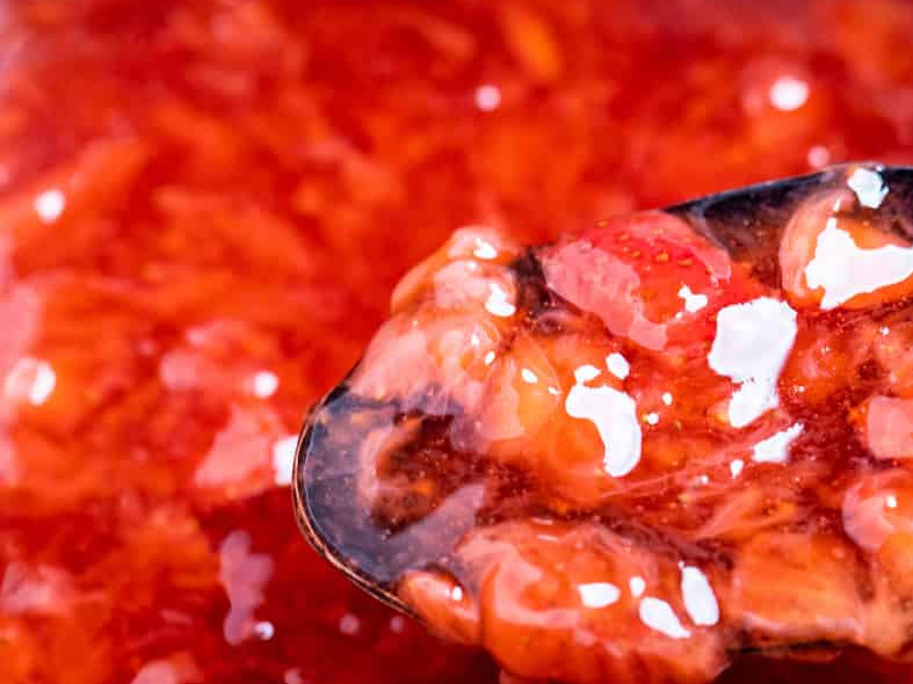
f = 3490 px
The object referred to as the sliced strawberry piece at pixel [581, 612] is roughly 0.024 m long.
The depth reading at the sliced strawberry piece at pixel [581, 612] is 0.263 m.
